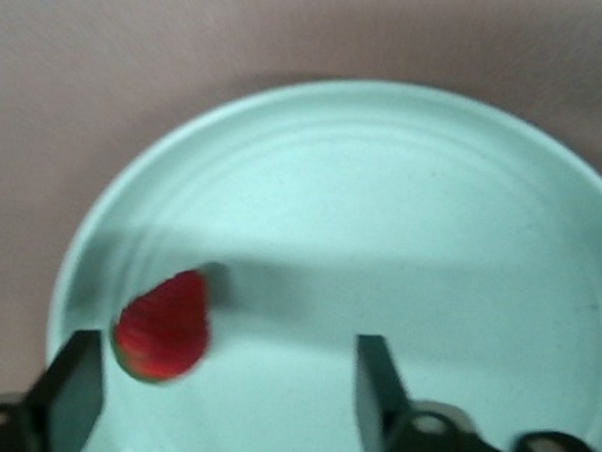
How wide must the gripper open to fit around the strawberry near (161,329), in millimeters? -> About 33 millimeters, judging by the image.
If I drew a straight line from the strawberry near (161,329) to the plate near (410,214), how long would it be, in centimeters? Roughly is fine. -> The distance is about 9 centimeters.
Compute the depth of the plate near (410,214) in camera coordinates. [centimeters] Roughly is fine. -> About 20 centimeters from the camera.
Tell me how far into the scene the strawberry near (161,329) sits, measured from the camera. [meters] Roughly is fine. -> 0.18 meters or so.
